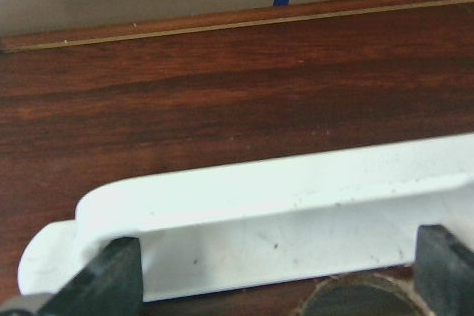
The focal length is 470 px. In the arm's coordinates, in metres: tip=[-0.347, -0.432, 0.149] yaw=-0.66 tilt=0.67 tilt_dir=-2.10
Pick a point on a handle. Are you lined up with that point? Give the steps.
Handle: pixel (313, 206)
Where the gripper would land if lowered straight down: (271, 205)
Gap right in the picture ≈ 0.014 m
Gap up in the picture ≈ 0.000 m
Picture right, in the arm's axes = (cos(yaw), sin(yaw)) = (cos(-0.66), sin(-0.66)) = (0.790, -0.613)
Picture up, in the arm's axes = (-sin(yaw), cos(yaw)) = (0.613, 0.790)
Move = gap right × picture right + gap up × picture up = 0.014 × (0.790, -0.613) + 0.000 × (0.613, 0.790) = (0.011, -0.009) m
Target = tip + move = (-0.347, -0.432) + (0.011, -0.009) = (-0.336, -0.441) m
Distance to move = √(0.011² + (-0.009)²) = 0.014 m
Lined up (within 0.02 m)? 0.014 < 0.02, so yes
